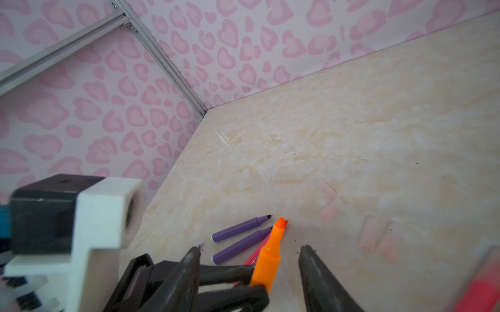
Is moving the gripper left a move toward the orange pen at (269, 258)?
nope

The orange pen at (269, 258) is fixed. To meet it, should the purple pen at (254, 222) go farther from the camera or closer to the camera? Reply with one of those two words.
closer

which way do i move the gripper sideways to line up with the purple pen at (254, 222)?
right

